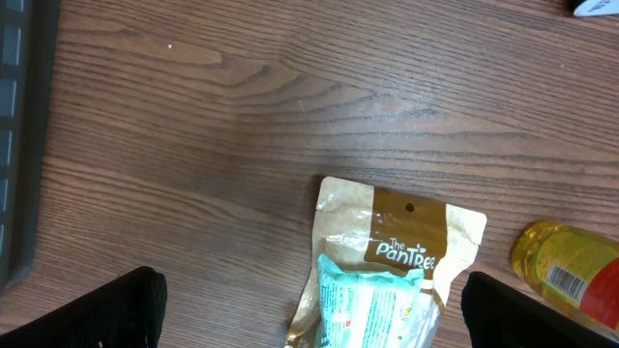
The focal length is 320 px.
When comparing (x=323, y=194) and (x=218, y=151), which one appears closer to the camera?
(x=323, y=194)

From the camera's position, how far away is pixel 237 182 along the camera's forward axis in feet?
0.91

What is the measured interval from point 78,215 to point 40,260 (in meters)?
0.06

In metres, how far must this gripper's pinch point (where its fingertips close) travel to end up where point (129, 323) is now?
0.05

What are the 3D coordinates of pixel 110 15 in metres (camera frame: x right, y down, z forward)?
(-0.165, -0.131, 0.257)

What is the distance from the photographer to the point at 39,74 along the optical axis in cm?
24.5

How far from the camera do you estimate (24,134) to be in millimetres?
240

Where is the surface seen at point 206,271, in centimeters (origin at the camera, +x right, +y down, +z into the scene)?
(-9.6, 8.9, 29.0)

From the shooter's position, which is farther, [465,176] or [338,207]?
[465,176]

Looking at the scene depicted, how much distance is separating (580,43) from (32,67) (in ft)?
1.42

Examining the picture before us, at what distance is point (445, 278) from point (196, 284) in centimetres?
22.2

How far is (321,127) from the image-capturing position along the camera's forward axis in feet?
0.88

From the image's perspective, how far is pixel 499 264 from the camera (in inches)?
11.19

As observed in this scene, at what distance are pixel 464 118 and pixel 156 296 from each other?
0.26m

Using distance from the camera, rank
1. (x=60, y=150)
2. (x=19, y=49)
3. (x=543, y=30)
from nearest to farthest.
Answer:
(x=19, y=49) < (x=543, y=30) < (x=60, y=150)

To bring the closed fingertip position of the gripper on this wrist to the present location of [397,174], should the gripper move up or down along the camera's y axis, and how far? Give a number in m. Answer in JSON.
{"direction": "up", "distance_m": 0.034}

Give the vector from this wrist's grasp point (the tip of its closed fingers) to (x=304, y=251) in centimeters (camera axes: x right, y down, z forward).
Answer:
(-0.5, 3.6, 19.0)

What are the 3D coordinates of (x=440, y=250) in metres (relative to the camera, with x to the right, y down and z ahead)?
(0.104, 0.061, 0.250)

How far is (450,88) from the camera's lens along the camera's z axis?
0.26 metres

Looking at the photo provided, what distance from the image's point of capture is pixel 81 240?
0.29m

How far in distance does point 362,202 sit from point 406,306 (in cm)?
8.3

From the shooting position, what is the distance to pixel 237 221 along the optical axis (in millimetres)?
282

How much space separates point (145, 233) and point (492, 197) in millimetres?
313

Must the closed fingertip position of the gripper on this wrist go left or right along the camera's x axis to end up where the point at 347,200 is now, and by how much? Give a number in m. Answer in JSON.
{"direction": "right", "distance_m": 0.030}

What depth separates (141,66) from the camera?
26.3 cm

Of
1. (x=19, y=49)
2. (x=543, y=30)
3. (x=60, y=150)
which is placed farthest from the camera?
(x=60, y=150)
